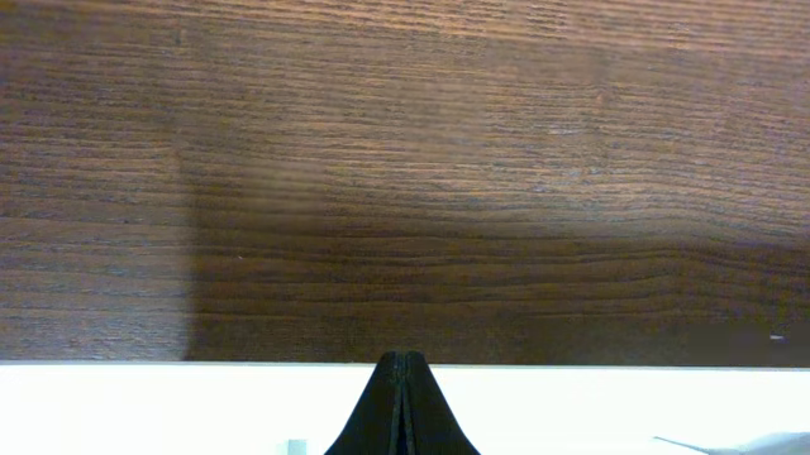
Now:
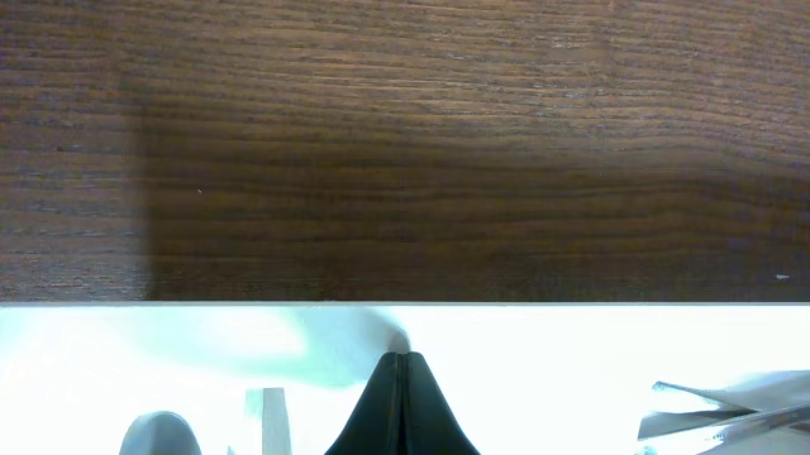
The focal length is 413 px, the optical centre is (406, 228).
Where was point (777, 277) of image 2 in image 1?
[771, 337]
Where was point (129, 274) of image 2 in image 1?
[175, 330]
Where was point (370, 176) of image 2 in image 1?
[389, 244]
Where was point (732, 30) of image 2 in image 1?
[708, 117]
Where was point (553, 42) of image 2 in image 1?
[550, 129]
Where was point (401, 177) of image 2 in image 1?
[417, 246]
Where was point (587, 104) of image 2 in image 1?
[582, 181]
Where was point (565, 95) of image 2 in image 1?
[561, 174]
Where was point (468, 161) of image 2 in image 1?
[476, 231]
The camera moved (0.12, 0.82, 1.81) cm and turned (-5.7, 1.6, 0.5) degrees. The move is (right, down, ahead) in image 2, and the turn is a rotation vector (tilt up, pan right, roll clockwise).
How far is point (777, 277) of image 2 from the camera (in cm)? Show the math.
Same point in image 1: (771, 337)
Lens distortion: small
Without the rotation = (771, 337) rotated by (5.7, -1.6, -0.5) degrees = (745, 289)
Shift in x = 745 - 777 = -32 px
Pixels from centre = 745 - 406 = 339 px
Depth = (focal length × move right - pixels from centre × move ahead) / shift = (413 × 0.12 - 339 × 1.81) / (-32) = (49.56 - 613.59) / (-32) = -564.03 / (-32) = 17.6 cm
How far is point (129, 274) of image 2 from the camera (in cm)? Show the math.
Same point in image 1: (175, 330)
Lens distortion: small
Without the rotation = (175, 330) rotated by (5.7, -1.6, -0.5) degrees = (165, 291)
Shift in x = 165 - 129 = 36 px
Pixels from centre = 165 - 406 = -241 px
Depth = (focal length × move right - pixels from centre × move ahead) / shift = (413 × 0.12 - (-241) × 1.81) / 36 = (49.56 - (-436.21)) / 36 = 485.77 / 36 = 13.5 cm
